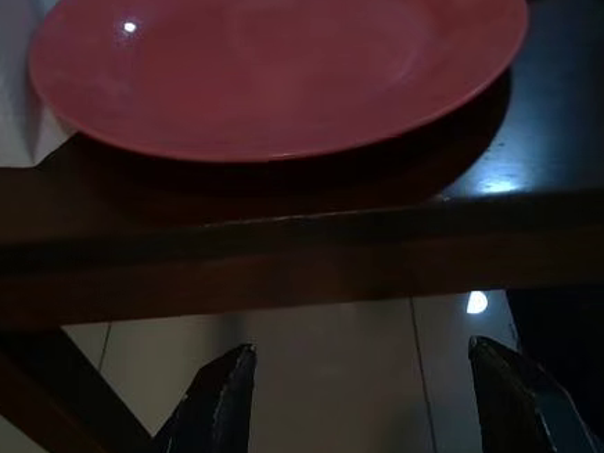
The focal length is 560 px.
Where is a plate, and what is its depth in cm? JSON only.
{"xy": [197, 58], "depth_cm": 26.8}
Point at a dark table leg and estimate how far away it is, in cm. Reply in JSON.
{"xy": [33, 377], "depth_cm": 29.5}
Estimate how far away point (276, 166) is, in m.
0.215
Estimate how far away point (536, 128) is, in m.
0.217
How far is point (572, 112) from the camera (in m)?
0.220
